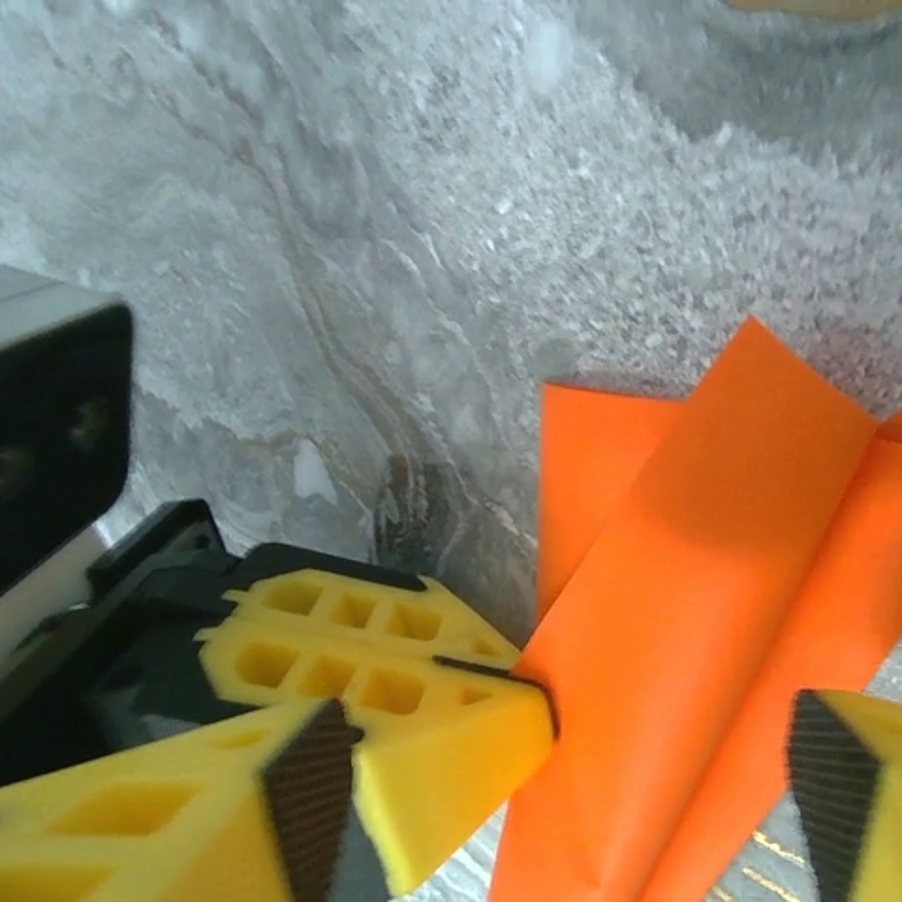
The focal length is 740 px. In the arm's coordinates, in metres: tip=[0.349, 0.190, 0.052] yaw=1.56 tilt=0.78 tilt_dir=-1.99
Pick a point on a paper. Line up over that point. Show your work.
Paper: at (745, 536)
Spot straight below the gripper: (698, 652)
Offset right in the picture ≈ 0.008 m
Offset up in the picture ≈ 0.020 m
Picture right, in the arm's axes = (cos(yaw), sin(yaw)) = (cos(1.56), sin(1.56)) = (0.011, 1.000)
Picture up, in the arm's axes = (-sin(yaw), cos(yaw)) = (-1.000, 0.011)
Move = offset right × picture right + offset up × picture up = 0.008 × (0.011, 1.000) + 0.020 × (-1.000, 0.011) = (-0.020, 0.008) m
New position = tip + move = (0.349, 0.190) + (-0.020, 0.008) = (0.329, 0.198) m
Length of the move = √((-0.020)² + 0.008²) = 0.022 m
Lined up before the move (within 0.02 m)? 0.022 ≥ 0.02, so no
